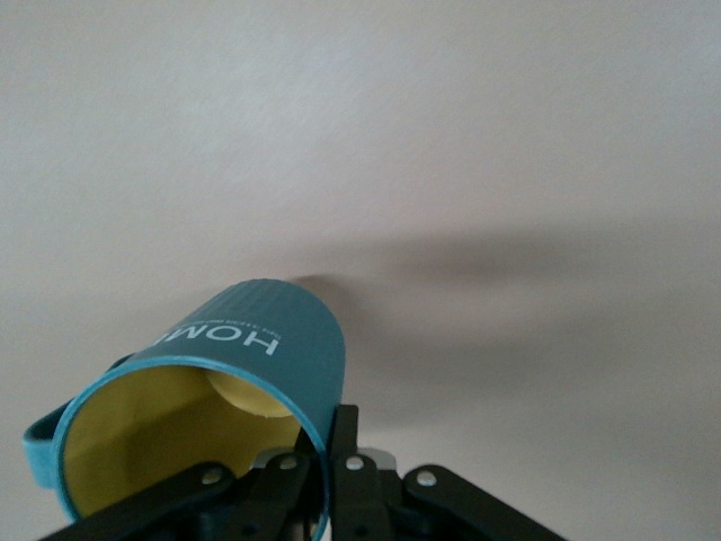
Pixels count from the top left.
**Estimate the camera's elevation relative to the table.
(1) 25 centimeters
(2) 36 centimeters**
(1)

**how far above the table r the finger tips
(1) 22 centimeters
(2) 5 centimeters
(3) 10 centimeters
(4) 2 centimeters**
(3)

